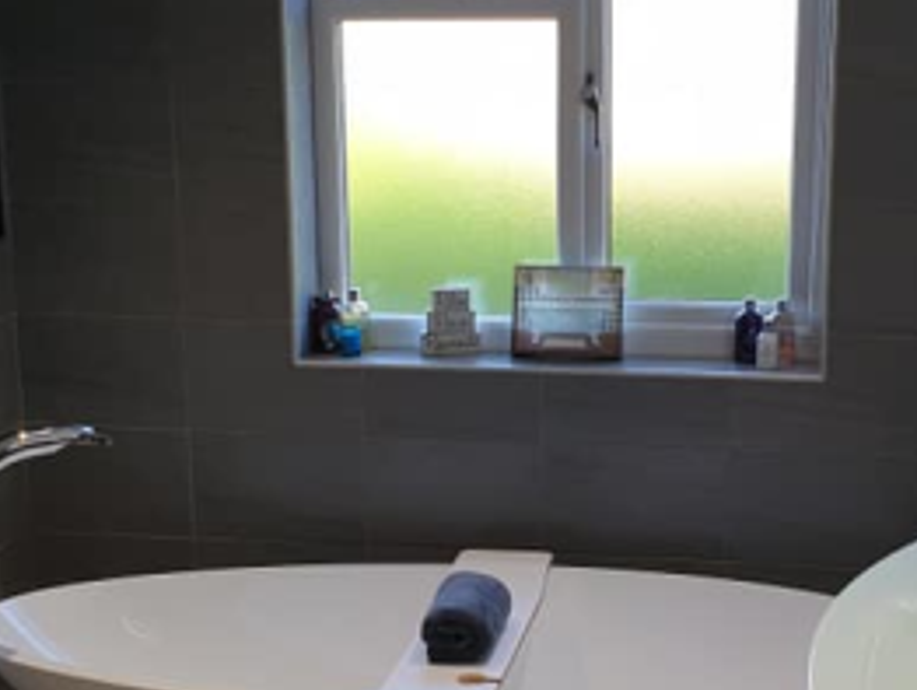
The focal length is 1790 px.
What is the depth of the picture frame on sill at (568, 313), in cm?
419.5
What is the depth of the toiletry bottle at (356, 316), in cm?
432.8
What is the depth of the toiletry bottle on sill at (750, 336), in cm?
412.1
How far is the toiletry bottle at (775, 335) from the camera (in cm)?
409.0
